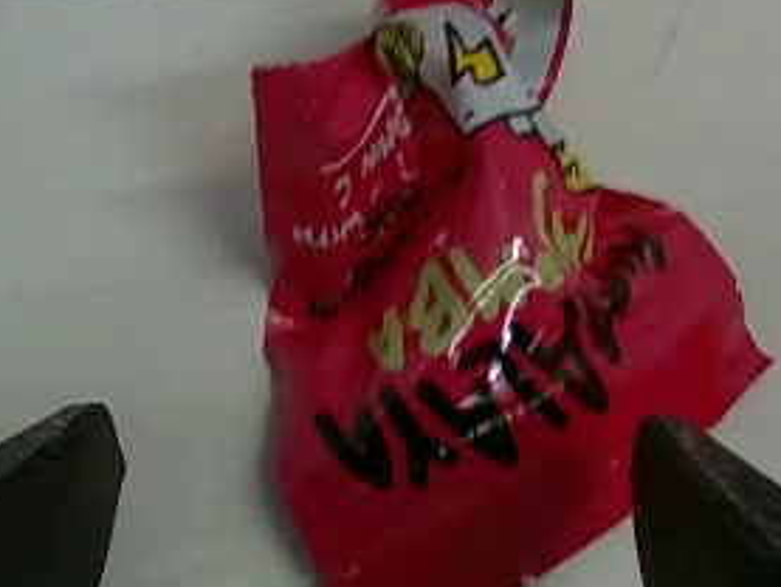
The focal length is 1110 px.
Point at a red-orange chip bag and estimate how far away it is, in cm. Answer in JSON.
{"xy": [480, 317], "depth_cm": 15.1}
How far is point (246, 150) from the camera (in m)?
0.175
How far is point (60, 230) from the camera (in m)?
0.160
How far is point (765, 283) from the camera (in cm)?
20.0
